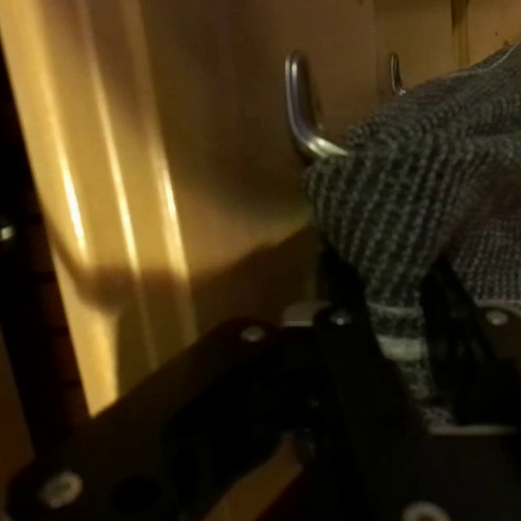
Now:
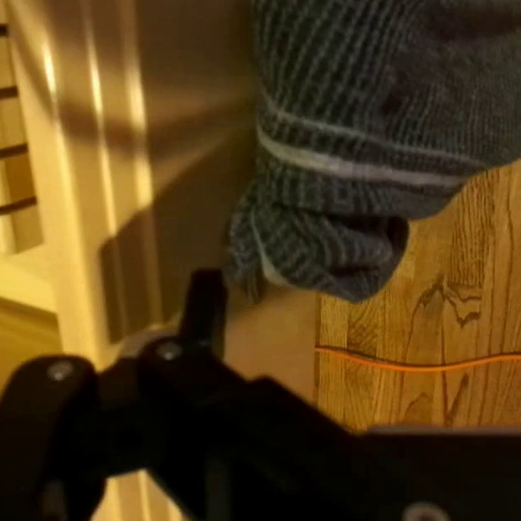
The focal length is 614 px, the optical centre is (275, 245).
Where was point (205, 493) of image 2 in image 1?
on the gripper
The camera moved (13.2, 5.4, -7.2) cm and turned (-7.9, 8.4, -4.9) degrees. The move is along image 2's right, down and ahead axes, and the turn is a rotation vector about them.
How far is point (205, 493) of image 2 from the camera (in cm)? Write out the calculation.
Same point in image 1: it moves with the camera, so can't triangulate
Depth by eye ≈ 10.2 cm
